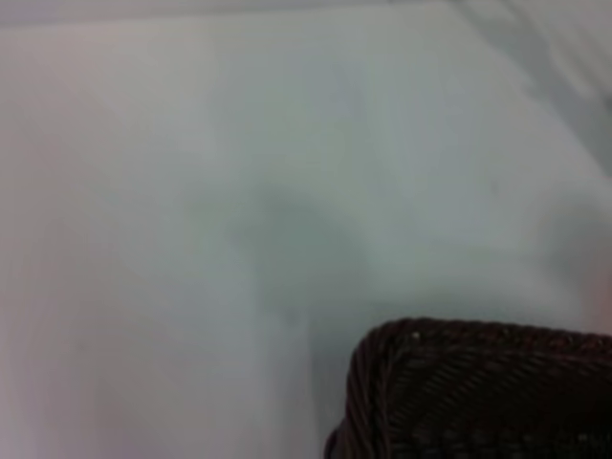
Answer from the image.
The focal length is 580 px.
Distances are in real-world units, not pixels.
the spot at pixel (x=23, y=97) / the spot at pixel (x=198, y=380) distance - 217 mm.
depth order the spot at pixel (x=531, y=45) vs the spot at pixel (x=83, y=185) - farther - The spot at pixel (x=531, y=45).
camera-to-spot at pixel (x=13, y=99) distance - 378 mm.
